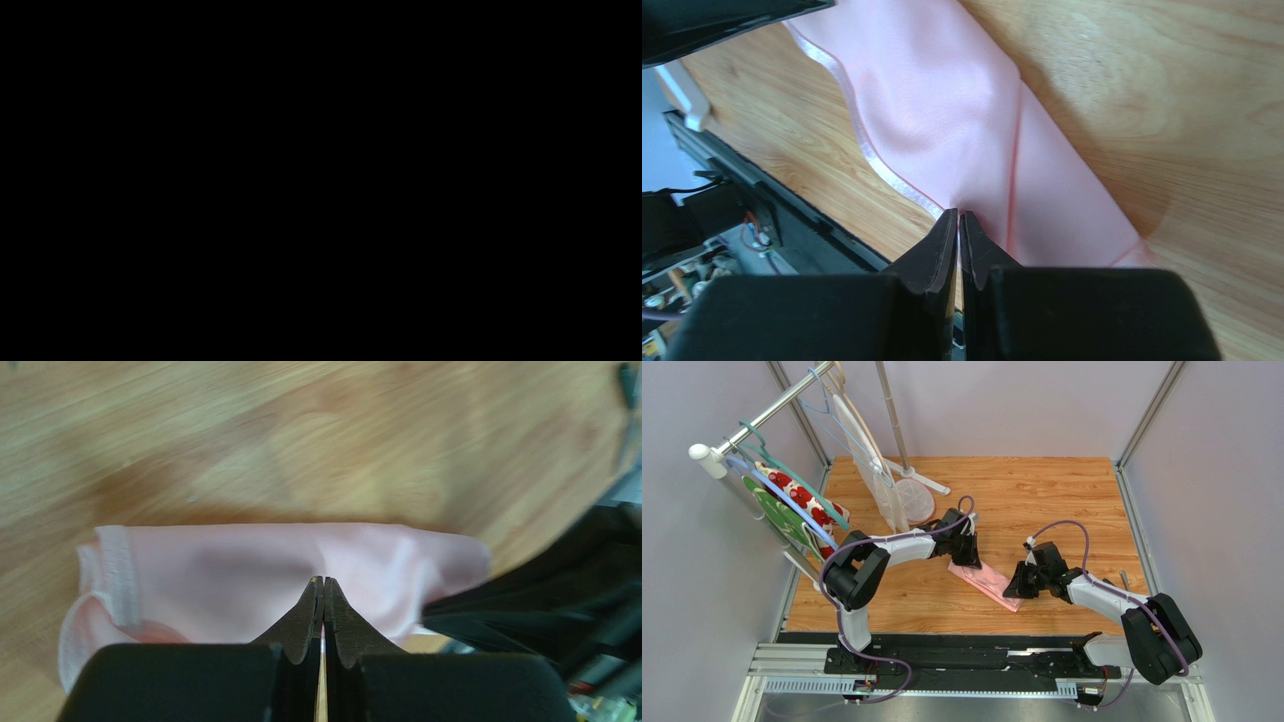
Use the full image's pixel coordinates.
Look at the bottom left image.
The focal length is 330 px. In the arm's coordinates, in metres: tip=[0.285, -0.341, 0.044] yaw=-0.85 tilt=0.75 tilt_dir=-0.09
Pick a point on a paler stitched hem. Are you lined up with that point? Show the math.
Paler stitched hem: at (121, 579)
Spot straight below the gripper: (297, 566)
Gap right in the picture ≈ -0.077 m
Gap up in the picture ≈ 0.013 m (as if seen from straight overhead; perspective puts the point's pixel below the landing spot)
Picture right, in the arm's axes = (cos(yaw), sin(yaw)) = (cos(-0.85), sin(-0.85)) = (0.660, -0.751)
Picture up, in the arm's axes = (-sin(yaw), cos(yaw)) = (0.751, 0.660)
Move = gap right × picture right + gap up × picture up = -0.077 × (0.660, -0.751) + 0.013 × (0.751, 0.660) = (-0.041, 0.066) m
New position = tip + move = (0.285, -0.341) + (-0.041, 0.066) = (0.244, -0.275) m
Length of the move = √((-0.041)² + 0.066²) = 0.078 m
Lined up (within 0.02 m)? 0.078 ≥ 0.02, so no
